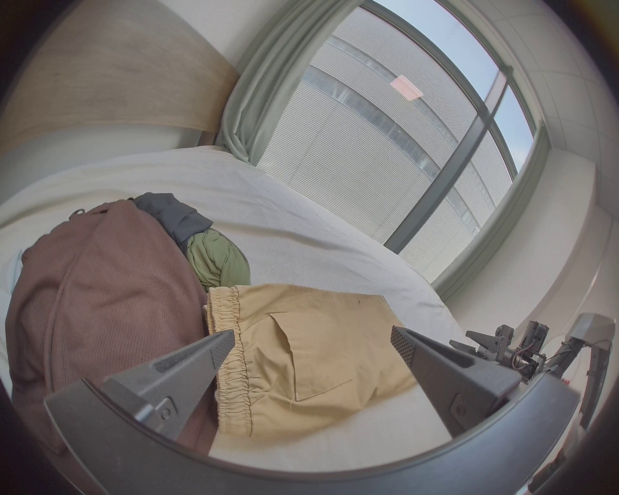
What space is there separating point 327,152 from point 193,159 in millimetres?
867

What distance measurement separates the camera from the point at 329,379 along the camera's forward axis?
17.7 cm

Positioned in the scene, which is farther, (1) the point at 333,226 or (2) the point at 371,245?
(2) the point at 371,245

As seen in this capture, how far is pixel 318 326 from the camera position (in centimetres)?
25.1

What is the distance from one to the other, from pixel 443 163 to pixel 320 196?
3.743 ft

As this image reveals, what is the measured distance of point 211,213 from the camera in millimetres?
358

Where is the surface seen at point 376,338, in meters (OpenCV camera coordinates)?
(0.148, 0.201, 0.325)

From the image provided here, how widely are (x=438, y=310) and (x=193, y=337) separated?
1148mm

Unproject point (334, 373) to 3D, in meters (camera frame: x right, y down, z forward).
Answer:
(0.034, 0.170, 0.192)

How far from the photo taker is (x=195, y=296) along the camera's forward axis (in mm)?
176

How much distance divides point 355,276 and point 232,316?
431 millimetres

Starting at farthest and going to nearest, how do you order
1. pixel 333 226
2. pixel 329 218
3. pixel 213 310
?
pixel 329 218 → pixel 333 226 → pixel 213 310

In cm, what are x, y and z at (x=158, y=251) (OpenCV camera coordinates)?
(-19.3, 0.5, 16.8)

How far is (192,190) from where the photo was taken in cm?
38.1

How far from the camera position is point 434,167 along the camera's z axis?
1.131 meters

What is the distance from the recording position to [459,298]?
142.9cm

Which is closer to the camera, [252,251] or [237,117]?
[252,251]

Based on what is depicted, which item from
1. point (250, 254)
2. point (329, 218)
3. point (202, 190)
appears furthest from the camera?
point (329, 218)

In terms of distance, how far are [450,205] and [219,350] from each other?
178.2cm

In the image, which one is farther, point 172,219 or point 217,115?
point 217,115

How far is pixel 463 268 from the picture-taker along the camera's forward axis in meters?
1.337

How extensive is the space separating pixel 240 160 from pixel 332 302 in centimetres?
100.0

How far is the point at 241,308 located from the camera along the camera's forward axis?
17.6 cm
